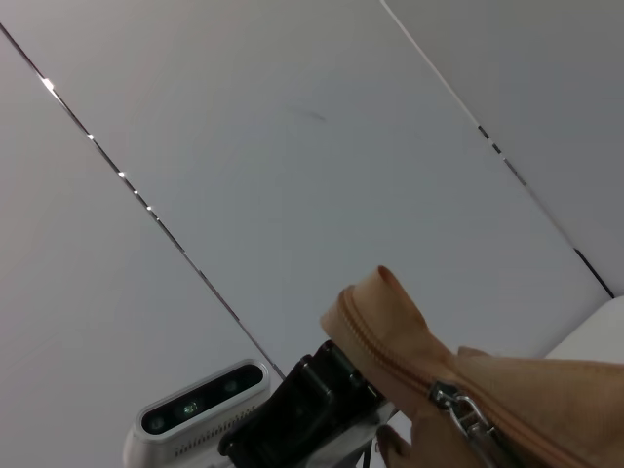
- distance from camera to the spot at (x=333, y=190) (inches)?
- It's about 30.1 in away.
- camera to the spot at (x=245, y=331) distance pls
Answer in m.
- Around 0.736 m.
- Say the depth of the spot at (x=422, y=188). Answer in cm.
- About 78.4 cm from the camera.
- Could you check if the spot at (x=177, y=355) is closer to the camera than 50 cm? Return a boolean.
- false
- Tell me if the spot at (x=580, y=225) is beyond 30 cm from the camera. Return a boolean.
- true
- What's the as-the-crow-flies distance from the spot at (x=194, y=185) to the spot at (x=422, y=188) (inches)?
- Roughly 11.7 in.
